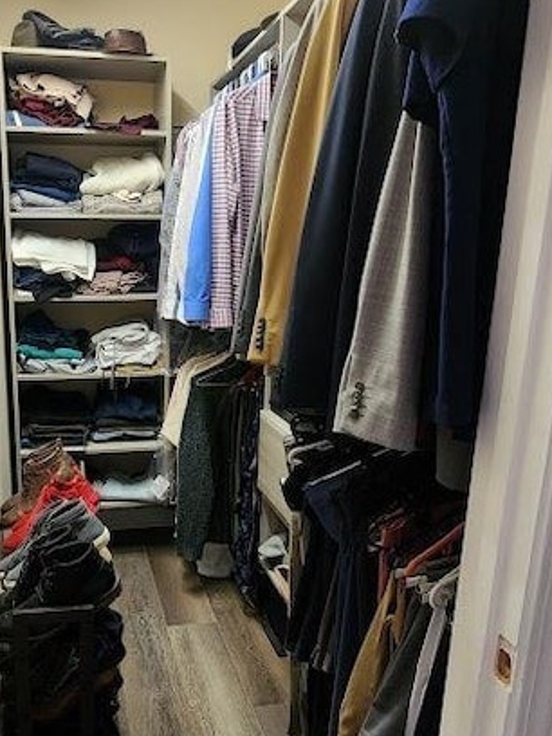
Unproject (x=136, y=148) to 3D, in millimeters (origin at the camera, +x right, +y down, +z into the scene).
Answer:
(-647, -973, 2702)

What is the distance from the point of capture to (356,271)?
0.96 metres

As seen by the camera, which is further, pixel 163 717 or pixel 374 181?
pixel 163 717

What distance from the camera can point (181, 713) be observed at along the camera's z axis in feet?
5.84

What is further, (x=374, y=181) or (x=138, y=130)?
(x=138, y=130)

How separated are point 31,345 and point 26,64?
3.77ft

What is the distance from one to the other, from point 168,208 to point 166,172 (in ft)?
0.61

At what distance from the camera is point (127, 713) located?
1.75 metres

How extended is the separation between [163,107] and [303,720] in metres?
2.28

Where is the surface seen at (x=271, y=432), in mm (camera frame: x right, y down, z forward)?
(-31, 207, 1920)

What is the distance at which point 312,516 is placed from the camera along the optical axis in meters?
1.26

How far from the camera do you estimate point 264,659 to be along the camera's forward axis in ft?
6.77

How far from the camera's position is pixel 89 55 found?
2.33 m

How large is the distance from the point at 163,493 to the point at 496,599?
2115 millimetres

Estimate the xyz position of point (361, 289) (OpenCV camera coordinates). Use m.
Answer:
(0.11, -0.10, 0.87)

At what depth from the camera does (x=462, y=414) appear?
0.77 m

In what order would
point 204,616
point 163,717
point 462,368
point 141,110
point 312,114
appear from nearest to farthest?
point 462,368
point 312,114
point 163,717
point 204,616
point 141,110

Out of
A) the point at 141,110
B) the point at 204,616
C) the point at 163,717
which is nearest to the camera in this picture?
the point at 163,717

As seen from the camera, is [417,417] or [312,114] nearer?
[417,417]

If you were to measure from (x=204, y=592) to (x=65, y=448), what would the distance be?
0.85 meters

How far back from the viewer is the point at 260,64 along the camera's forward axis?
6.25 feet

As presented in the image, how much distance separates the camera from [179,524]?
7.87 ft

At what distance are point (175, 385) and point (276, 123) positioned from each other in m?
1.27
